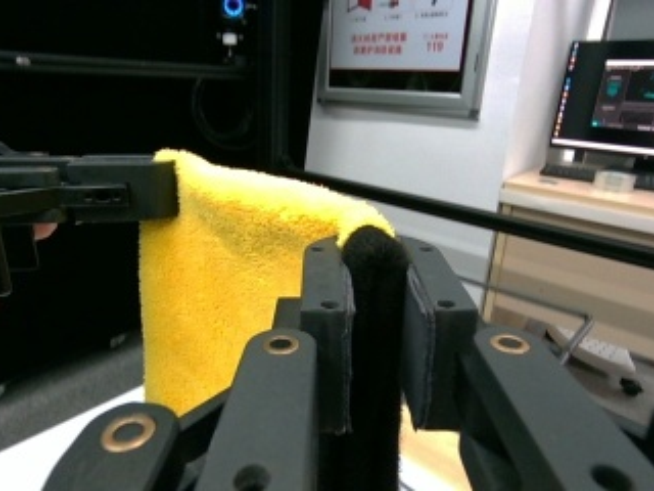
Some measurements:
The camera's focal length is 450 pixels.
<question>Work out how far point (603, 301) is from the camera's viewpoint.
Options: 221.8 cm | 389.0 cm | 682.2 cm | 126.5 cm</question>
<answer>126.5 cm</answer>
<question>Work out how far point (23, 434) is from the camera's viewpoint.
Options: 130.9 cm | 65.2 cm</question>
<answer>130.9 cm</answer>
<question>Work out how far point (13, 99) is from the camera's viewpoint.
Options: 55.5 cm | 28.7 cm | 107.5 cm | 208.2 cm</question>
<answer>107.5 cm</answer>
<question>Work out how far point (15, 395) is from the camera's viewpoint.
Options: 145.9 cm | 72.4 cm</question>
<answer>145.9 cm</answer>
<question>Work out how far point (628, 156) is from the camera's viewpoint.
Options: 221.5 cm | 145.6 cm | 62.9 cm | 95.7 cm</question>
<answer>145.6 cm</answer>
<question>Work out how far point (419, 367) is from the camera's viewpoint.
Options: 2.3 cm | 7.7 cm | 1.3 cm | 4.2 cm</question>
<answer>7.7 cm</answer>
